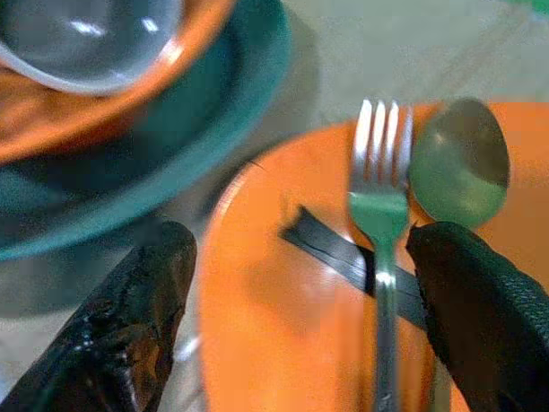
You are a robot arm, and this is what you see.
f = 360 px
Estimate the camera's range to the spot at <224, 386>. [centimeters] Write numbers in words.
Twelve centimetres.
Give me the depth of the spot at <95, 276>. [centimeters] Write numbers in words.
Fourteen centimetres.
Find a fork and give the pixel.
<379, 248>
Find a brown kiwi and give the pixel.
Not in frame.
